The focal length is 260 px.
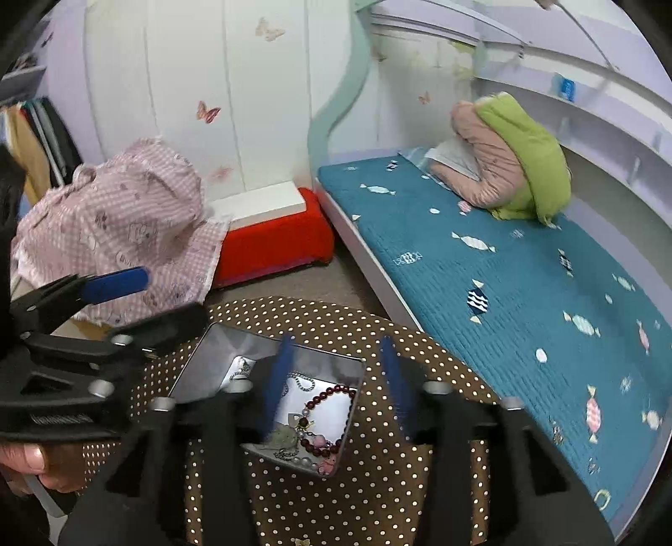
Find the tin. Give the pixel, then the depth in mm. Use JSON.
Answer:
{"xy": [201, 356], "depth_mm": 202}

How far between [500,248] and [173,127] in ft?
5.127

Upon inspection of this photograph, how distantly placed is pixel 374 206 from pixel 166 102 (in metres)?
1.148

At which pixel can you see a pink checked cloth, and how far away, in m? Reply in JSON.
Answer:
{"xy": [117, 226], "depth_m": 0.566}

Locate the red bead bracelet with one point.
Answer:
(332, 395)

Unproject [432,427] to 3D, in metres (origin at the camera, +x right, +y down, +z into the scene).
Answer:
(0.030, 0.048, 0.067)

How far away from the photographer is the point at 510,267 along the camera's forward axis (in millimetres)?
741

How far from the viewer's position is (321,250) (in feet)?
4.336

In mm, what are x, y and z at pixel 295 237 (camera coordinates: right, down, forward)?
(-190, -171, 1225)

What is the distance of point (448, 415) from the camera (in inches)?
2.62

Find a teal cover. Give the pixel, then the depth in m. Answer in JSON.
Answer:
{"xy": [504, 260], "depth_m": 0.767}

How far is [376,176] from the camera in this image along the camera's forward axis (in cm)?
125.2

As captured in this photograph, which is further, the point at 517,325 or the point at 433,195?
the point at 433,195

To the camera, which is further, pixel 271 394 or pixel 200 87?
pixel 200 87

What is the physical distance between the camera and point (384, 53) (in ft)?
3.313

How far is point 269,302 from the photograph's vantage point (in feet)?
1.059

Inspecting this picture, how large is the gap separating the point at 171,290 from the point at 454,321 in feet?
2.999

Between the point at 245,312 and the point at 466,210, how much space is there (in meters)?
1.033

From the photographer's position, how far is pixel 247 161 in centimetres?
123.2

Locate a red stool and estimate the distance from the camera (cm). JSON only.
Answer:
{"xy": [273, 244], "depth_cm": 120.1}

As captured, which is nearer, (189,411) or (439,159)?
(189,411)

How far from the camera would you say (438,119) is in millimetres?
1360
